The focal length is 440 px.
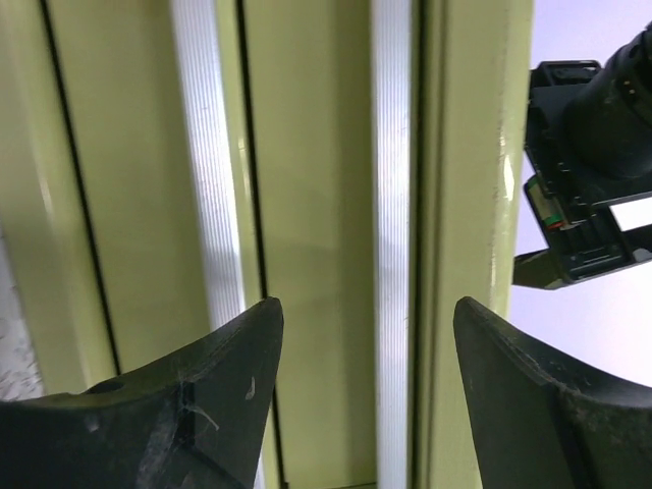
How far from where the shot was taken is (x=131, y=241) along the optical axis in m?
0.17

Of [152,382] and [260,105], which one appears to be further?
[260,105]

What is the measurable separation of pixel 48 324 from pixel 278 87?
11.4 centimetres

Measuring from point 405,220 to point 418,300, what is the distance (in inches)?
1.25

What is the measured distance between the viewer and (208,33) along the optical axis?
14.0 cm

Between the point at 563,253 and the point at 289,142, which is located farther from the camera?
the point at 563,253

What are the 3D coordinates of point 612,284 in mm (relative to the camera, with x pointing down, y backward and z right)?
(50, -507, 353)

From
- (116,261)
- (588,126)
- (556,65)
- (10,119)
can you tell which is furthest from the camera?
(556,65)

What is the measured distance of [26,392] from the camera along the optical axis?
0.525 feet

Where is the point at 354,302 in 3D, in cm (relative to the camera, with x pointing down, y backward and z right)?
(2.3, -17.3, 1.1)

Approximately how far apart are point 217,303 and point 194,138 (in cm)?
5.9

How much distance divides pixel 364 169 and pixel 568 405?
0.376ft

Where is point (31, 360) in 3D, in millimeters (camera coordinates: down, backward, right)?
(41, -164, -103)

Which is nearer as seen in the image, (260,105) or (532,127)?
(260,105)

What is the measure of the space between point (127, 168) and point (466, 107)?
11.7 cm

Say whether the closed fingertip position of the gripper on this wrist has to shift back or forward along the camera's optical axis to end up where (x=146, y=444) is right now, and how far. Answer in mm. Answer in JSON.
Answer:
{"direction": "back", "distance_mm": 87}

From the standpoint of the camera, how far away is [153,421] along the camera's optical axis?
63 millimetres

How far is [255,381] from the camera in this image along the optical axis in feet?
0.37

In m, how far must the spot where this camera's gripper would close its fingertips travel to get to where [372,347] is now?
0.04

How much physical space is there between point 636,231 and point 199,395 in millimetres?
263

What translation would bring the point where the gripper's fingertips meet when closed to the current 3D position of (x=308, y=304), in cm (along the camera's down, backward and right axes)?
(0.3, -2.5, -2.1)

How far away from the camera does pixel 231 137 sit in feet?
0.50

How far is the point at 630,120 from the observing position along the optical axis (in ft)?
0.64

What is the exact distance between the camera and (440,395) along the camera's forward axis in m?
0.17

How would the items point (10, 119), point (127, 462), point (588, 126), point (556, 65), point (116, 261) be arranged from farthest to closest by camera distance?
point (556, 65) > point (588, 126) > point (116, 261) > point (10, 119) > point (127, 462)

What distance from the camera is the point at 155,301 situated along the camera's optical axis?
17.4 centimetres

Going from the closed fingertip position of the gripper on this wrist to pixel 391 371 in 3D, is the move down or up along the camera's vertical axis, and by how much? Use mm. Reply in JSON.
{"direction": "down", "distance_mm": 29}
